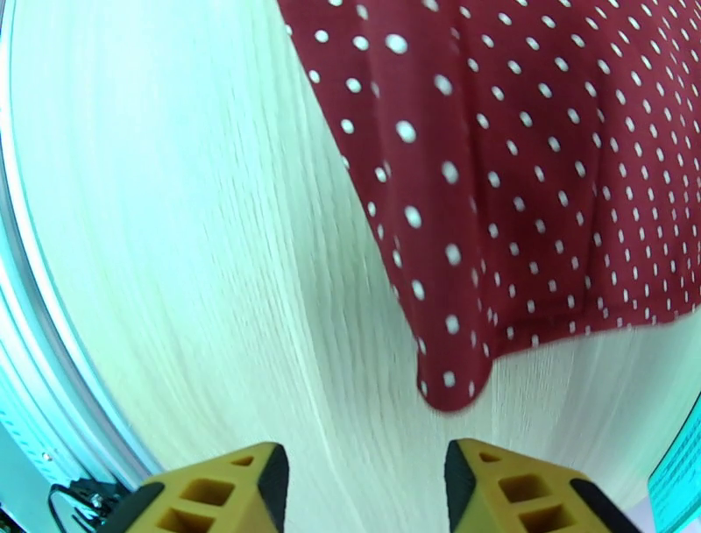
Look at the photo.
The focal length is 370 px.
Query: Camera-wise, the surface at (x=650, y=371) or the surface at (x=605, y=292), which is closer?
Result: the surface at (x=605, y=292)
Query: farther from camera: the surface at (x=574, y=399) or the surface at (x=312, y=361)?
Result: the surface at (x=574, y=399)
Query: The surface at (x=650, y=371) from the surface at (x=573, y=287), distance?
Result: about 5.3 inches
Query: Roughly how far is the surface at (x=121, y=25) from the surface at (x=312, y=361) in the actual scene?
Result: about 5.9 inches
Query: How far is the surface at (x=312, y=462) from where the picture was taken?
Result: about 6.8 inches
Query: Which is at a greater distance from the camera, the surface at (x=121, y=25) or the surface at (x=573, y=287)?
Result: the surface at (x=573, y=287)
